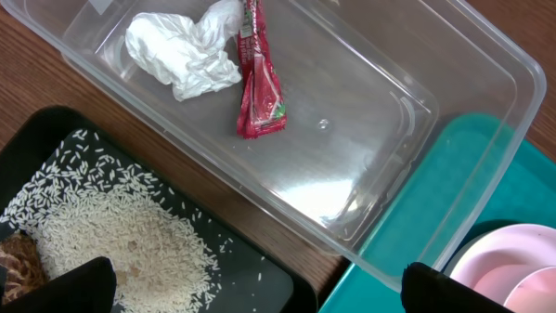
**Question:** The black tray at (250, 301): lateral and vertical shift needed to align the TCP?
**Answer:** 0.008 metres left and 0.157 metres down, roughly.

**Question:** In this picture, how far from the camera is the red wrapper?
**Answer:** The depth is 0.258 metres.

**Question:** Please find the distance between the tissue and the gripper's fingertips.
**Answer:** Roughly 0.185 metres.

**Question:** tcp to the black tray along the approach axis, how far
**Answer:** 0.122 metres from the fingertips.

